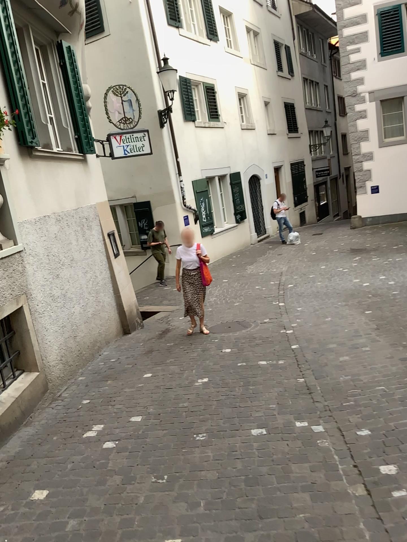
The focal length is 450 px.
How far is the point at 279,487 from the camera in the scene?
2648 mm

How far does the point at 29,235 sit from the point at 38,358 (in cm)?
127

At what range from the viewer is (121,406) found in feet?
13.6

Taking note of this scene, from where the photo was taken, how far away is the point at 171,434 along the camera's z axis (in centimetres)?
348

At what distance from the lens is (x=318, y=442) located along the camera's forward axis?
3115mm

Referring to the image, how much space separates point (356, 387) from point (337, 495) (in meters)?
1.55

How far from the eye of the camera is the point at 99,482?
2.89 m

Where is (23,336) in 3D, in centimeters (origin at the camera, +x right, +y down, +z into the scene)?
(-176, 65, 439)

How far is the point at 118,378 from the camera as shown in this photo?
4992 mm

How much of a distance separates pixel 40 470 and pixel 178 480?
3.37ft

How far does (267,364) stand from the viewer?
489 centimetres

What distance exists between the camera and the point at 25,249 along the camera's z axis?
4492mm

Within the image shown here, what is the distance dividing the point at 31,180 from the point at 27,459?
2840 millimetres

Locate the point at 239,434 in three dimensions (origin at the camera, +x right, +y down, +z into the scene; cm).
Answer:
(26, 122, 336)

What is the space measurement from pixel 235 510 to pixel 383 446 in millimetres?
1103

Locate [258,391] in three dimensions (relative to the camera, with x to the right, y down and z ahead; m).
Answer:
(0.50, 1.13, 4.17)

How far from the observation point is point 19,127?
4531 millimetres
